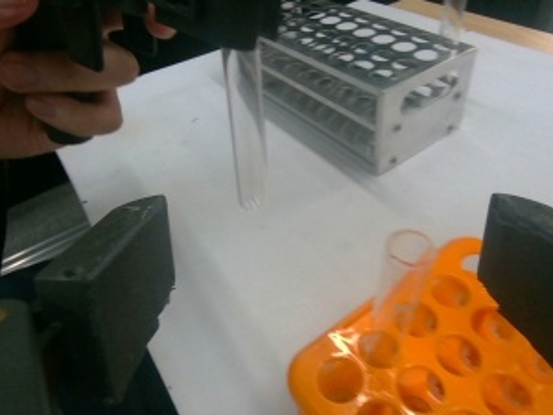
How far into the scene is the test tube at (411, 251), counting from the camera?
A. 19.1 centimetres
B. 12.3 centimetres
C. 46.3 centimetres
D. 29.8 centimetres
B
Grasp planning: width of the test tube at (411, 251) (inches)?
0.5 inches
